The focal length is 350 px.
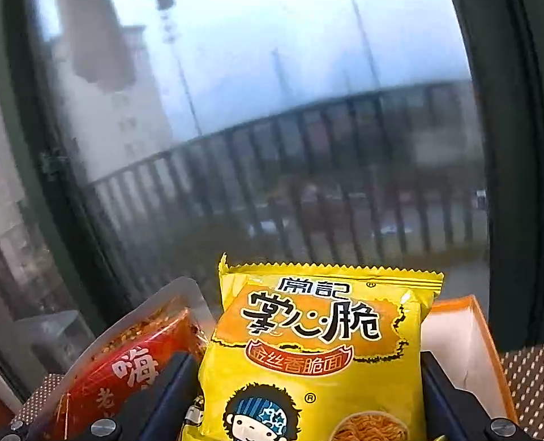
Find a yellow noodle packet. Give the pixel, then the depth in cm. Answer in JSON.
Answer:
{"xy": [317, 377], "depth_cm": 9.2}

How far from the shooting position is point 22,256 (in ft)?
2.580

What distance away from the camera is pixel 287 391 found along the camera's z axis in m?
0.089

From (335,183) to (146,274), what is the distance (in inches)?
16.13

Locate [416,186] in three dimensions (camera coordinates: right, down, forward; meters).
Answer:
(0.209, -0.053, 0.476)

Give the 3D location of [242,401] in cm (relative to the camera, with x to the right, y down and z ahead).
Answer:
(-0.9, 5.1, 8.9)

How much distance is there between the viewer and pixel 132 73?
511 millimetres

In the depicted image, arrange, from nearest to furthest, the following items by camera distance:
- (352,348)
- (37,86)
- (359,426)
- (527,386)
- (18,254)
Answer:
(359,426) < (352,348) < (527,386) < (37,86) < (18,254)

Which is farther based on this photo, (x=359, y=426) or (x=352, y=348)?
(x=352, y=348)

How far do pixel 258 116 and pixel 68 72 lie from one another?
394 millimetres

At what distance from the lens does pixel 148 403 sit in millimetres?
81

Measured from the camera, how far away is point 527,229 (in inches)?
16.68

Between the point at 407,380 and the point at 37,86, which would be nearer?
the point at 407,380

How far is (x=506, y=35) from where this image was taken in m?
0.340

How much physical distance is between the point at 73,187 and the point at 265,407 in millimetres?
667

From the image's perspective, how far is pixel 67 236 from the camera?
59.4 cm

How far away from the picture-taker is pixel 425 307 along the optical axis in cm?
11.5

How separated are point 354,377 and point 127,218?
60.6 centimetres
